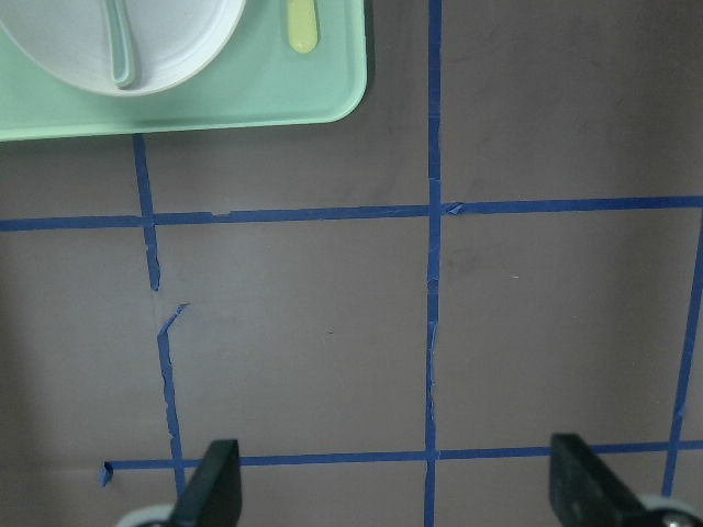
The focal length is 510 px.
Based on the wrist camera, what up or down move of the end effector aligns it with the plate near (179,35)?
21.0 cm up
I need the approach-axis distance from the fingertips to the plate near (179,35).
25.4 cm
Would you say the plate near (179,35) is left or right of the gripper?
left
